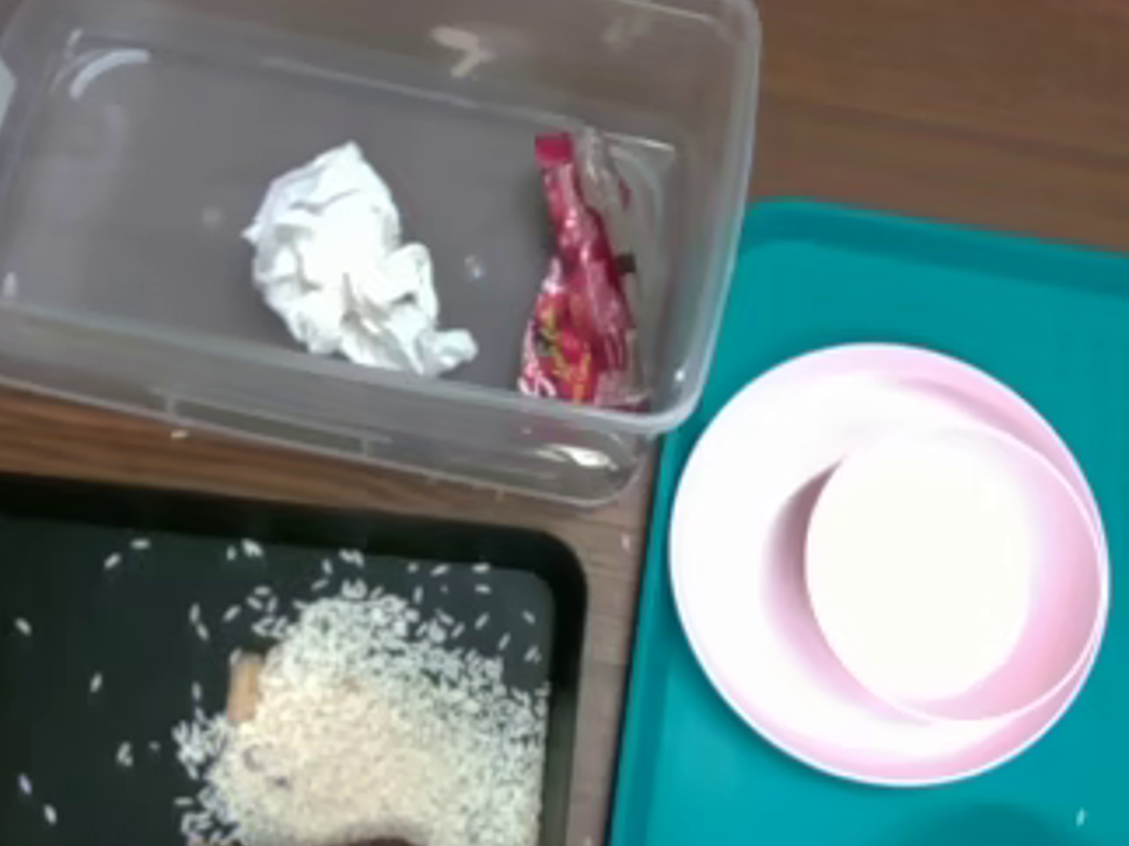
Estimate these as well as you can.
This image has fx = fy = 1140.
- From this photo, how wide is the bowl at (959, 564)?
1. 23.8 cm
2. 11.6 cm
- 2
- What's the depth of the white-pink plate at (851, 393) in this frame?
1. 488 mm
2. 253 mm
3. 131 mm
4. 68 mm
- 1
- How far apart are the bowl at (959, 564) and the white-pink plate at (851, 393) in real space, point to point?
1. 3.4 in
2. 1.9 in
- 1
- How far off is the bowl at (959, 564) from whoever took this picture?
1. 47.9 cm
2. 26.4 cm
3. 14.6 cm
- 1
